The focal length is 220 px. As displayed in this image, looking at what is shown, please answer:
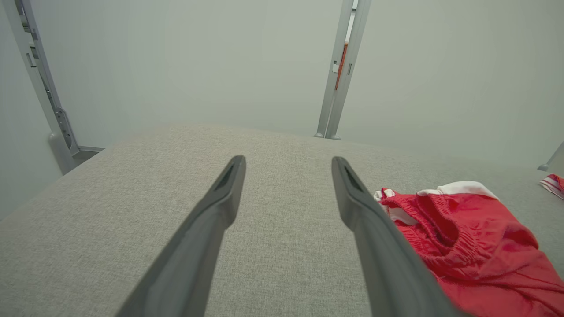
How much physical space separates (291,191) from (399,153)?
29.3 cm

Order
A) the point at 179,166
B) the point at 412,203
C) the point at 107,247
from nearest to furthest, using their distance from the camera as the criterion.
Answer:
the point at 107,247 → the point at 412,203 → the point at 179,166

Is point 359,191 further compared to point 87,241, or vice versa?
point 87,241

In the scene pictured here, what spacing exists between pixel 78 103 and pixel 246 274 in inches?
39.16

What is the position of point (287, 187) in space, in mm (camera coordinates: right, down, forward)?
(10, 51, 308)

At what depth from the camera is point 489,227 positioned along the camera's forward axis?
19.1 cm

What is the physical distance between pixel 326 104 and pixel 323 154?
0.415 meters

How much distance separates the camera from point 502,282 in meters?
0.186

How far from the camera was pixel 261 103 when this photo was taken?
778 millimetres

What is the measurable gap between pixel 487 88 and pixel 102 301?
1.084m

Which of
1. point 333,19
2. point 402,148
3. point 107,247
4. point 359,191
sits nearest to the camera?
point 359,191

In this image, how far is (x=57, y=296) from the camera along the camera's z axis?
167 mm

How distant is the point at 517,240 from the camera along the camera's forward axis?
208 millimetres

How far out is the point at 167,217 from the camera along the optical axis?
0.247 metres

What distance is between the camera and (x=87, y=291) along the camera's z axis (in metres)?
0.175

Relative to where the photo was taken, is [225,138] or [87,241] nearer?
[87,241]

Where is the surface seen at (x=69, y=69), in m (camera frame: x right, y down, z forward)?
(-0.757, -0.295, 0.730)

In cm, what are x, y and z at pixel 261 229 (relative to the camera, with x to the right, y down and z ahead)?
(-2.3, 8.8, 24.5)

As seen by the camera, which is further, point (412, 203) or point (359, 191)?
point (412, 203)

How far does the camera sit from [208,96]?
0.772 meters

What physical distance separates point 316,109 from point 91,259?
0.715 meters

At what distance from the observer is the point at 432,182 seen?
1.190ft

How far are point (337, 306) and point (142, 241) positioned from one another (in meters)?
0.202
